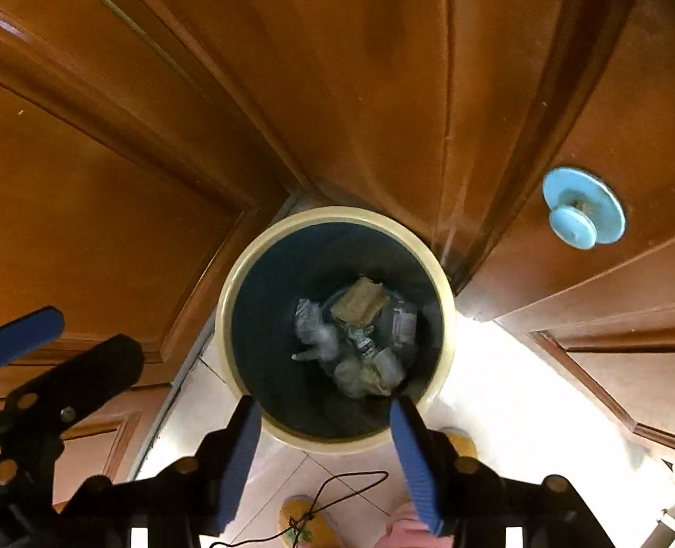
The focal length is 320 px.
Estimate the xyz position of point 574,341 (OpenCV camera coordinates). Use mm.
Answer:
(256, 62, 272)

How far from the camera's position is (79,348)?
0.29 m

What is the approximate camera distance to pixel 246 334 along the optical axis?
347mm

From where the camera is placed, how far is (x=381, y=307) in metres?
0.50

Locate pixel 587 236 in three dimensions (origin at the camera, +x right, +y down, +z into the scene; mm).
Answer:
(90, -17, 91)

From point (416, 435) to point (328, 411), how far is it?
0.32 m

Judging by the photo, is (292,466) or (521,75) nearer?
(521,75)

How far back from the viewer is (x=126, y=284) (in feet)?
1.09

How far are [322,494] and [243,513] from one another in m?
0.18

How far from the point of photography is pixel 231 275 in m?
0.31

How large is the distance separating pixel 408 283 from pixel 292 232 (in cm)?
17.1

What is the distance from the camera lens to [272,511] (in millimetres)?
479

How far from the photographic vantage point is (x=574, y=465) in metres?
0.38

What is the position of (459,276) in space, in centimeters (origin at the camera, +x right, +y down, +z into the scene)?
(12.7, 0.0, 32.1)

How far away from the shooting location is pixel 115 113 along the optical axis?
215 mm

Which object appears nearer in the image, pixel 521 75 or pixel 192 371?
pixel 521 75

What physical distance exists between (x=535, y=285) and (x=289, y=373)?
328 millimetres

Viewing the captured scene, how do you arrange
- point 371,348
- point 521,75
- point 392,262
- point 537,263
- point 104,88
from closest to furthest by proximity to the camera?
1. point 521,75
2. point 537,263
3. point 104,88
4. point 392,262
5. point 371,348

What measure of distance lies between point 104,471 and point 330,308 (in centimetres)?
54.0

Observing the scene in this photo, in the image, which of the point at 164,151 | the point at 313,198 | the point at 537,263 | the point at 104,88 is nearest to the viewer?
the point at 537,263

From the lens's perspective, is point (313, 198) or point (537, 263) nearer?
point (537, 263)

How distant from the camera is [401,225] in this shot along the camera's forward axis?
30.8 centimetres

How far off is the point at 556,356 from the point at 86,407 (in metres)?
0.46
